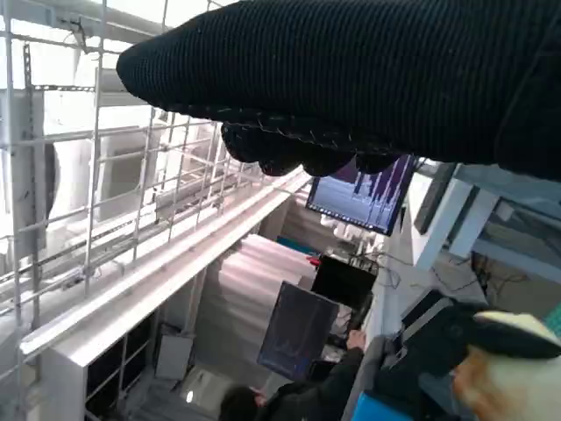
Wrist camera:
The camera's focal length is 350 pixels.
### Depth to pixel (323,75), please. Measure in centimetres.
Close to 6.0 cm.

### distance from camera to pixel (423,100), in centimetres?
Roughly 5.6 cm.

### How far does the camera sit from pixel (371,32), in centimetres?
The depth is 5.7 cm.

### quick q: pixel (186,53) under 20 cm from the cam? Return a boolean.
true

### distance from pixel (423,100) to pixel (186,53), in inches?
Roughly 1.9 in in a straight line.

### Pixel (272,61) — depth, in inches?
That's 2.5 in.

